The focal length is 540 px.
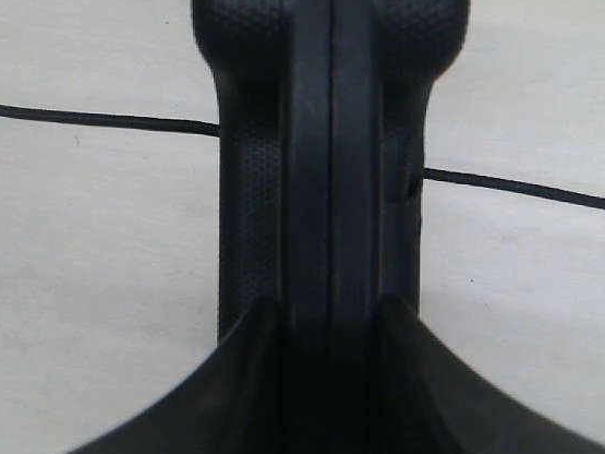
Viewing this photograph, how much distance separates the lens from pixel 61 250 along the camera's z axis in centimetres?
32.8

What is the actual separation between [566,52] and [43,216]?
32.3 centimetres

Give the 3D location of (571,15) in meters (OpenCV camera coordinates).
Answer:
(0.155, -0.122, 0.307)

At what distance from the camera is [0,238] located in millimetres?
330

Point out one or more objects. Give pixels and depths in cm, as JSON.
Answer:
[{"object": "case", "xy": [331, 135], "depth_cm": 10.6}]

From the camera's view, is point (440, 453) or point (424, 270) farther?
point (424, 270)

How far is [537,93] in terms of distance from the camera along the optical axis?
311mm

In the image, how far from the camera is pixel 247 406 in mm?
76

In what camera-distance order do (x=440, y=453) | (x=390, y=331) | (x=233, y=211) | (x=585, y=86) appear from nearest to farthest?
(x=440, y=453) → (x=390, y=331) → (x=233, y=211) → (x=585, y=86)

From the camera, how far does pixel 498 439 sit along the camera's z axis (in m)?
0.063

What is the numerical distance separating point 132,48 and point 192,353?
0.608 ft

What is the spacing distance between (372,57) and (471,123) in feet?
0.738

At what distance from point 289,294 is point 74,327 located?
0.265 metres

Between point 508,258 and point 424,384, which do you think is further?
point 508,258

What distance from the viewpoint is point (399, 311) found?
10.7 cm

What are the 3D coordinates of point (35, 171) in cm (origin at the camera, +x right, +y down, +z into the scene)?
(-16.1, -3.3, 32.7)

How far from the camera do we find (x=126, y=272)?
327 mm

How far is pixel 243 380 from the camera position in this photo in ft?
0.268
